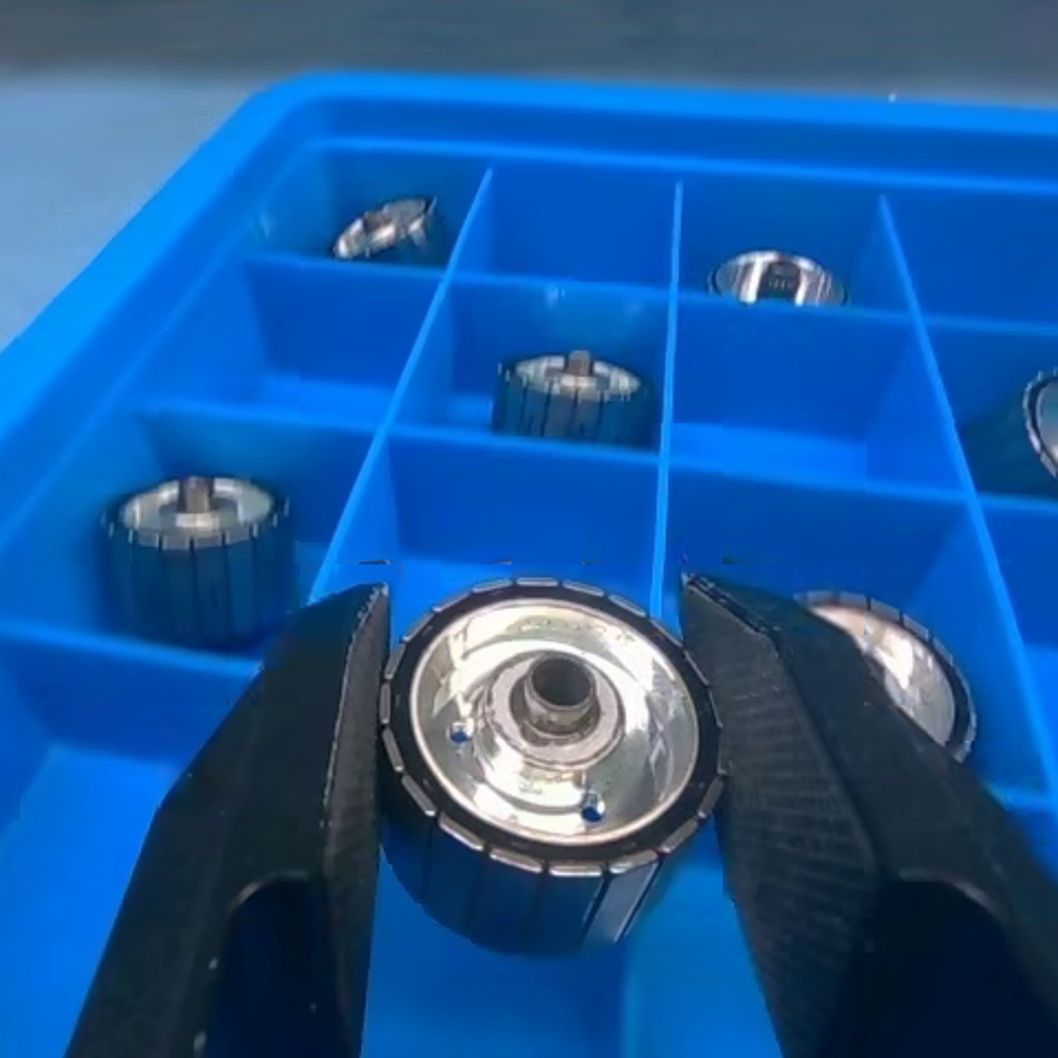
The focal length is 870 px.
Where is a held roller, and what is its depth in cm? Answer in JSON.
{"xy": [547, 752], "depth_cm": 8.9}
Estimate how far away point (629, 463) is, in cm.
15.5
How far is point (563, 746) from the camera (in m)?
0.090
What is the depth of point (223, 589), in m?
0.150
